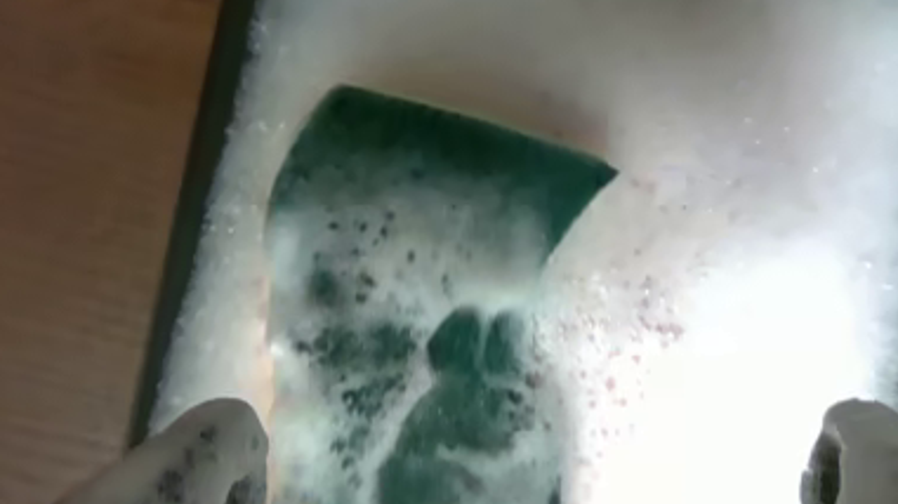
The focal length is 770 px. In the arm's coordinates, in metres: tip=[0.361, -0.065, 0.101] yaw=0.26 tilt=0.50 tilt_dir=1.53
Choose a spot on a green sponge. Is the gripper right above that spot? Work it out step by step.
Green sponge: at (399, 340)
Going straight down, the gripper lands at: (482, 337)
Offset right in the picture ≈ -0.017 m
Offset up in the picture ≈ 0.001 m
Picture right, in the arm's axes = (cos(yaw), sin(yaw)) = (cos(0.26), sin(0.26)) = (0.966, 0.257)
Picture up, in the arm's axes = (-sin(yaw), cos(yaw)) = (-0.257, 0.966)
Move = offset right × picture right + offset up × picture up = -0.017 × (0.966, 0.257) + 0.001 × (-0.257, 0.966) = (-0.017, -0.003) m
Goal = tip + move = (0.361, -0.065) + (-0.017, -0.003) = (0.344, -0.068) m
Length of the move = √((-0.017)² + (-0.003)²) = 0.017 m
Lined up (within 0.02 m)? 0.017 < 0.02, so yes
